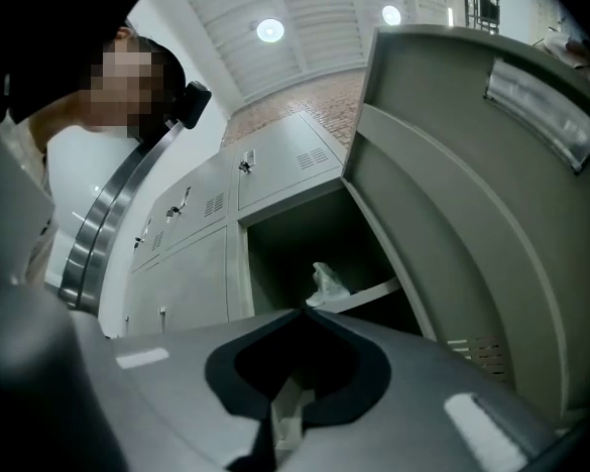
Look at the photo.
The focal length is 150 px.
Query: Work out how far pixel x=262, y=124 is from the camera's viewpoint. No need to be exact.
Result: 67 in.
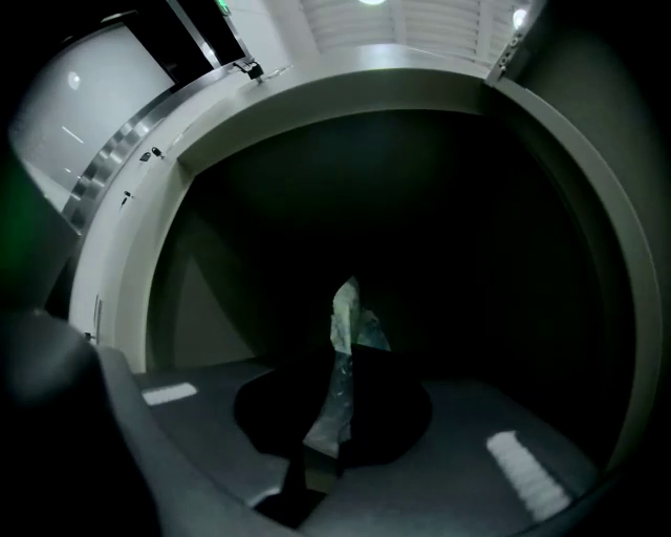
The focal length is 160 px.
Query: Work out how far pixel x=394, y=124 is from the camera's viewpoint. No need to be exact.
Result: 3 in.
